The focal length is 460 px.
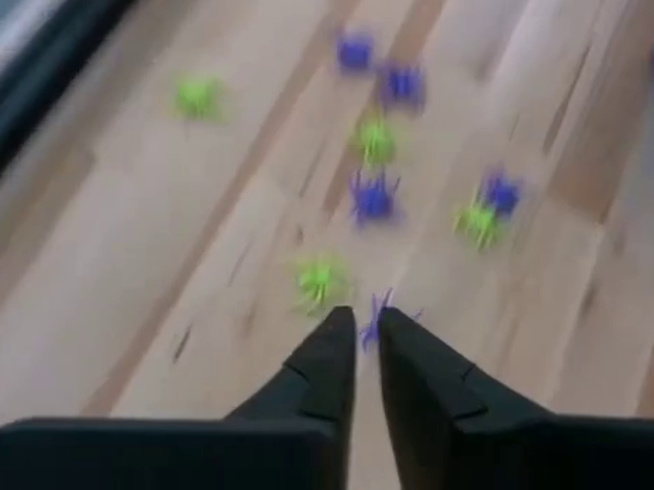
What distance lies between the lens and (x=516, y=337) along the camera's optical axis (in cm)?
22.3

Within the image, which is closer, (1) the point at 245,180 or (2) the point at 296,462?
(2) the point at 296,462

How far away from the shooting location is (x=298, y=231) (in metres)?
0.22

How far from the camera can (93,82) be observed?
0.22m

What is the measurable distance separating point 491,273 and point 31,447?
22.2 cm

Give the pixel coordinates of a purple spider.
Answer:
(377, 317)

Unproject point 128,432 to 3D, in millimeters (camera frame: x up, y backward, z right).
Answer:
(-14, -34, -15)

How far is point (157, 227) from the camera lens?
0.686 feet

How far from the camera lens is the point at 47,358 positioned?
18.8 cm

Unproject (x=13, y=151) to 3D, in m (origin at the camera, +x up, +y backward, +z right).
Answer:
(0.042, -0.205, -0.141)

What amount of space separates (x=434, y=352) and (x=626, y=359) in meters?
0.20

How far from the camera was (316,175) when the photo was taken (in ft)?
0.75

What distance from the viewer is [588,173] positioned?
0.25m

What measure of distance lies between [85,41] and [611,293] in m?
0.29

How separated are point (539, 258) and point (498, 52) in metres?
0.12

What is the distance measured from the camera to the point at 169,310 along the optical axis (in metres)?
0.20

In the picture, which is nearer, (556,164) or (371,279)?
(371,279)

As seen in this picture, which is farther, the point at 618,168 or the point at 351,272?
the point at 618,168
